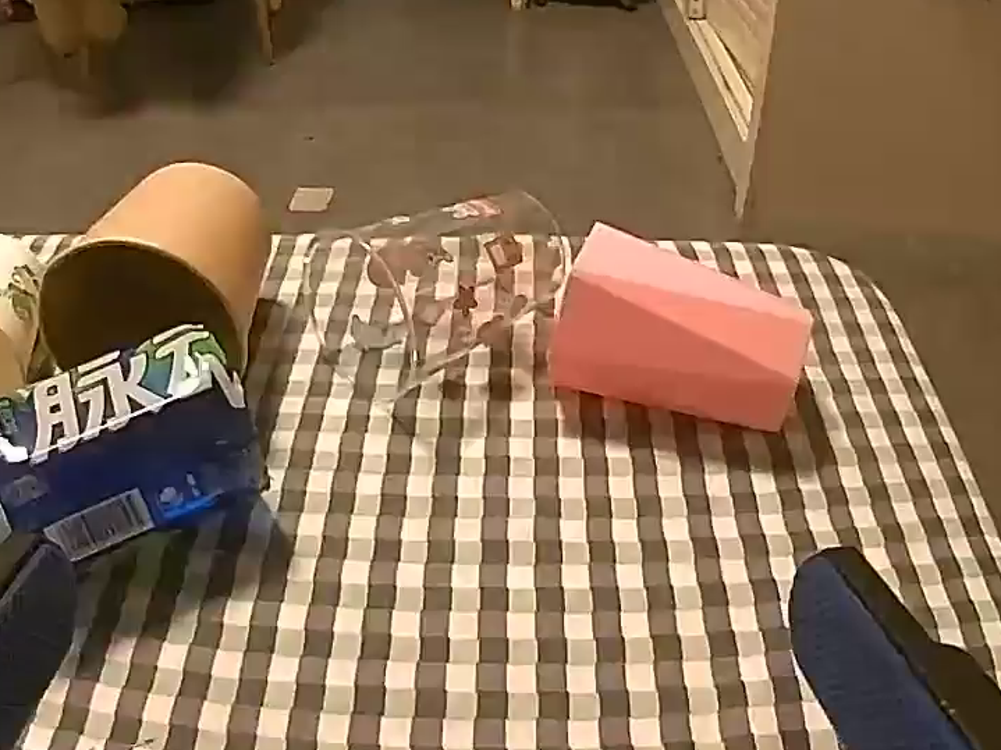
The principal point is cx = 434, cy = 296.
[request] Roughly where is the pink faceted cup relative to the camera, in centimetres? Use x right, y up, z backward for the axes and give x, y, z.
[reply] 9.1, -0.9, -31.3
